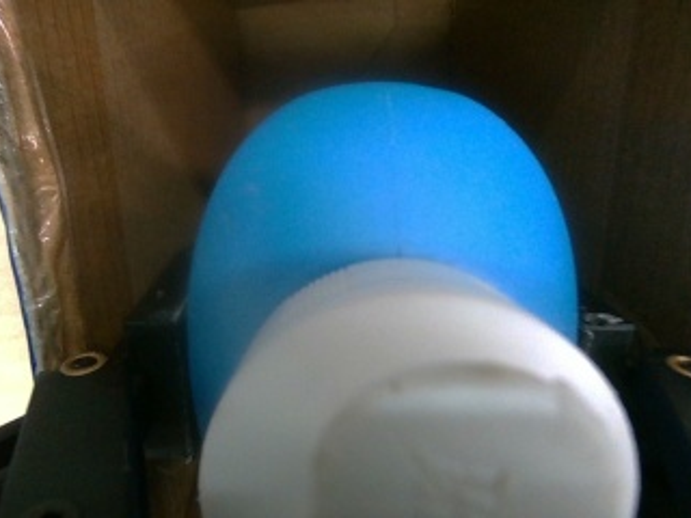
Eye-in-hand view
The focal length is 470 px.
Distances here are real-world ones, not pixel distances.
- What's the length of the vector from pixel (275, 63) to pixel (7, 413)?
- 9.8 in
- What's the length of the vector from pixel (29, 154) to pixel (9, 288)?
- 9.1 in
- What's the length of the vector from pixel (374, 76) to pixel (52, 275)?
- 6.9 in
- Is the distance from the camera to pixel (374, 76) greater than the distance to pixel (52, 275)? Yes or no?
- Yes
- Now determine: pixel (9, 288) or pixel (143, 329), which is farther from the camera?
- Pixel (9, 288)
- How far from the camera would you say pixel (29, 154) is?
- 2.2 in
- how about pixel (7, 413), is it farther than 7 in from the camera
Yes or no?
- Yes
